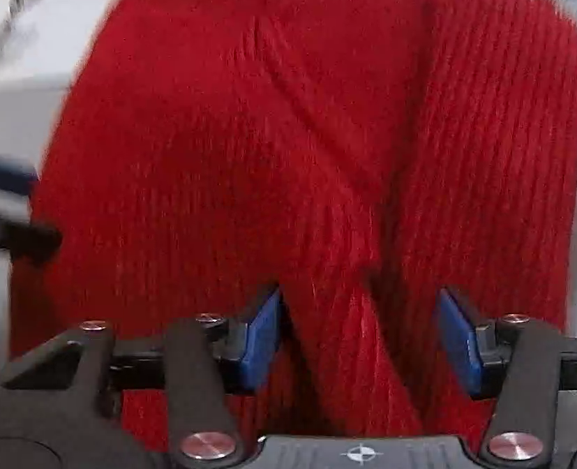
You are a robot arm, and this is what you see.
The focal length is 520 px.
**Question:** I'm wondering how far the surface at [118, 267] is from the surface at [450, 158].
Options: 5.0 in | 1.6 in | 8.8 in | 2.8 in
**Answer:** 5.0 in

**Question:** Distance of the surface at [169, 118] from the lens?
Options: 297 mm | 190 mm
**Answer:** 190 mm

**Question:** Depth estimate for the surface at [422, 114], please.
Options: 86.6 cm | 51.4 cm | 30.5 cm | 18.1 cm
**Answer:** 18.1 cm

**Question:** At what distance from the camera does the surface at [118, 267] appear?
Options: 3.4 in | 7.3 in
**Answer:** 7.3 in

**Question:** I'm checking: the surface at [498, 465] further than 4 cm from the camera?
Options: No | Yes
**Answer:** Yes

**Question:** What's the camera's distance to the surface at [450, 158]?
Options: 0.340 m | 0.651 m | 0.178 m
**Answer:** 0.178 m

